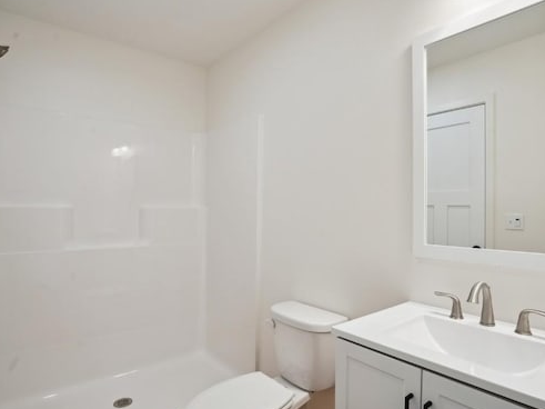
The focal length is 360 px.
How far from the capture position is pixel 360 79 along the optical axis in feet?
5.54

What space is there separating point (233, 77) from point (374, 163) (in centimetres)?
146

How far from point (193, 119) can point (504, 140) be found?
7.50 ft

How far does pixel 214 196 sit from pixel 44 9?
151cm

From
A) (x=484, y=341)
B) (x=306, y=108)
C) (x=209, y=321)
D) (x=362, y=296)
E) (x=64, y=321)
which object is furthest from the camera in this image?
(x=209, y=321)

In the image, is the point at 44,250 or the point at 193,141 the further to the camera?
the point at 193,141

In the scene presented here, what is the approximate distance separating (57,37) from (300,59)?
1577 mm

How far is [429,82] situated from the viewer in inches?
55.2

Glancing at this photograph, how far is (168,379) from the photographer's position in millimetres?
2516

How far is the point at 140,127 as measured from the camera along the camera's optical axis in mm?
2675

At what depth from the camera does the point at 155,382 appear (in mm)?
2463

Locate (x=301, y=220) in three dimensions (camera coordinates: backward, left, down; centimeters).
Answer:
(-200, -16, 9)

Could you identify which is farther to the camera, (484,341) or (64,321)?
(64,321)

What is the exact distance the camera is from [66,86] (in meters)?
2.41

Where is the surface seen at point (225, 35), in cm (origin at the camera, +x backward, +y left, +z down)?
(-242, 30, -111)

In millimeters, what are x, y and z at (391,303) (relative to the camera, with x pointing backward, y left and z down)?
(-1513, -516, 431)

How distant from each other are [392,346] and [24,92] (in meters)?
2.49

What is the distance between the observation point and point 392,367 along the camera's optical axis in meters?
1.01

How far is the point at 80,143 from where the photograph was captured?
245 centimetres

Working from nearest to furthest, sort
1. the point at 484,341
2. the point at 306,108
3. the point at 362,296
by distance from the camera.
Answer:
the point at 484,341, the point at 362,296, the point at 306,108

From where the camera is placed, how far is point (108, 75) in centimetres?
257

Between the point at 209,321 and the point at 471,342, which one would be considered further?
the point at 209,321

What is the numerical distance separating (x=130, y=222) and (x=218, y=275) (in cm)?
73
